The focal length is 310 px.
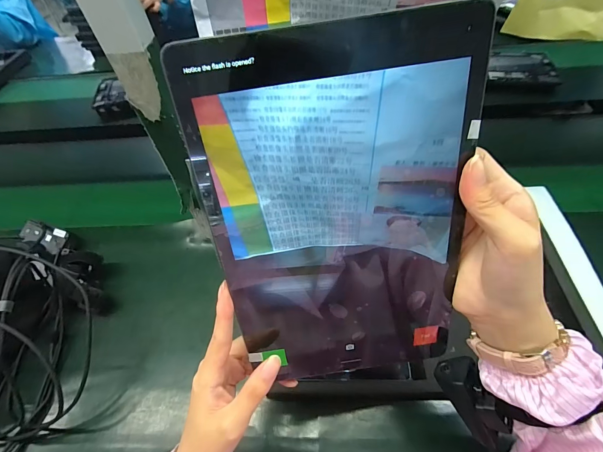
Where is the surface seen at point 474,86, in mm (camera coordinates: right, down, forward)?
(95, -77, 173)

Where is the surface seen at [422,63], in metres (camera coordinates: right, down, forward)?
(0.063, -0.085, 0.166)

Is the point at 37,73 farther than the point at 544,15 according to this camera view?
Yes

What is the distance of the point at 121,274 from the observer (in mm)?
512

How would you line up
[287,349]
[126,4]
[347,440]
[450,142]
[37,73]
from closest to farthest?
[450,142], [126,4], [347,440], [287,349], [37,73]

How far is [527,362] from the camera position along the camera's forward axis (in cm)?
21.1

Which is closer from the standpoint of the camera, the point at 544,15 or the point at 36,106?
the point at 544,15

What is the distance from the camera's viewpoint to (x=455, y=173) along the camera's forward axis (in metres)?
0.195

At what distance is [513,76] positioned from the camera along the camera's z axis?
80.6 cm

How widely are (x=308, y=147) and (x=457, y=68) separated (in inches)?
3.51

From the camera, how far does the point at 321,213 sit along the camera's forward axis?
0.200 metres

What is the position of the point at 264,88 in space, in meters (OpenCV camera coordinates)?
(-0.020, -0.073, 0.165)

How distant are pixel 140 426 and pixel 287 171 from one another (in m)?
0.421

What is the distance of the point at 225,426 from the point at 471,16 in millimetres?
295

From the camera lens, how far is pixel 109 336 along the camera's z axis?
0.462 meters

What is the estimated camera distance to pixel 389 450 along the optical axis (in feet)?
1.220

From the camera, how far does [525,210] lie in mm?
196

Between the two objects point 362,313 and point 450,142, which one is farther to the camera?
point 362,313

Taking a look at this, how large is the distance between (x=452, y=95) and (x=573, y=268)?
1.569ft

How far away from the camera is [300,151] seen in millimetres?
181

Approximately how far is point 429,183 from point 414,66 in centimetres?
6.9

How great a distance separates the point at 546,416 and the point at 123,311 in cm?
53.1

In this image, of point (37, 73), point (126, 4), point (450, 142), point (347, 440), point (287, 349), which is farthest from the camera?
point (37, 73)
